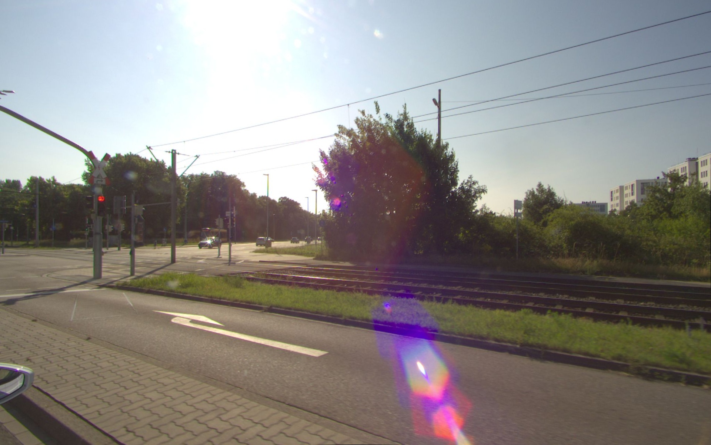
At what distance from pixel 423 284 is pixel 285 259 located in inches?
586

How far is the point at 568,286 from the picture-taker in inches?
493

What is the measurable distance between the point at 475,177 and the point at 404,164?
16.0 feet

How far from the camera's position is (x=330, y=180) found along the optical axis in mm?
26844

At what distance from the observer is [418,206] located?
25.3m

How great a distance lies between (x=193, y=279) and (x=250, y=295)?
3638 mm

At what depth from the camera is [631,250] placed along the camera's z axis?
715 inches

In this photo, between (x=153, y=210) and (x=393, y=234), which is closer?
(x=393, y=234)

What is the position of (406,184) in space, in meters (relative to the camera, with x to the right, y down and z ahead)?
(3.38, -2.87, 24.21)

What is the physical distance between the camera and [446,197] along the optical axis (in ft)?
80.5

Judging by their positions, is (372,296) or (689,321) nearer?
(689,321)

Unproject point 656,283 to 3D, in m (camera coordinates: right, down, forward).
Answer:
(11.60, 2.01, 14.03)

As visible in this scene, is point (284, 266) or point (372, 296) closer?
point (372, 296)

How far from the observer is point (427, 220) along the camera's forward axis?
2448 cm

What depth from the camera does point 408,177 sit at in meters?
24.1

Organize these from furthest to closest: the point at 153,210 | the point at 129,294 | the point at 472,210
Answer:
the point at 153,210
the point at 472,210
the point at 129,294

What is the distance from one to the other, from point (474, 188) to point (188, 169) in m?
19.4

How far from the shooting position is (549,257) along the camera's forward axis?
1953 centimetres

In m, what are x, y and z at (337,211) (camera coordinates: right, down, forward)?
(-1.50, -1.34, 29.34)

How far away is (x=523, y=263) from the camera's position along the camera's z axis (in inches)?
781

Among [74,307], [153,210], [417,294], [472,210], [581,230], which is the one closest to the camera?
[74,307]

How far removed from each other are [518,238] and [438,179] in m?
5.85

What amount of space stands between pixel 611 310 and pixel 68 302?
41.8ft
